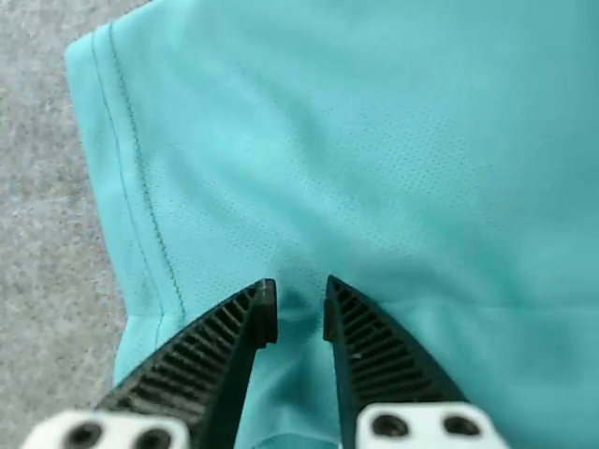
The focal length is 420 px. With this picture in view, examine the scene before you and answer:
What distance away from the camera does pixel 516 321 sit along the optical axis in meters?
0.113

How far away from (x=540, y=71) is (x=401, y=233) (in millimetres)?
56

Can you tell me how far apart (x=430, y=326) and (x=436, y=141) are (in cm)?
5.1

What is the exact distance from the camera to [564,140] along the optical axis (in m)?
0.111

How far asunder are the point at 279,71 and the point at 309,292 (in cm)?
6.8

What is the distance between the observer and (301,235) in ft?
0.419

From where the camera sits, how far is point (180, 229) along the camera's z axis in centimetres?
13.7

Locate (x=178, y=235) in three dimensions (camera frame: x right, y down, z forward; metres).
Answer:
(-0.036, 0.005, 0.137)

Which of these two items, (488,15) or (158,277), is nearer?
(488,15)

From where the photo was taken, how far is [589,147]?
0.110 metres

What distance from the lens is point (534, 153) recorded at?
11.3 cm

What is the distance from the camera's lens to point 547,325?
0.365 feet

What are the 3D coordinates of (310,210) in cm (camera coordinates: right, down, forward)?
(0.6, -0.3, 12.7)

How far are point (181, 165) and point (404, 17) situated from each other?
0.266 ft

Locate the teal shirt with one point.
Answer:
(374, 140)

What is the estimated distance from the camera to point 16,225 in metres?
0.160

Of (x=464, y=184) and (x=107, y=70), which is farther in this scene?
(x=107, y=70)

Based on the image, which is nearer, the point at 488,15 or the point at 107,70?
the point at 488,15
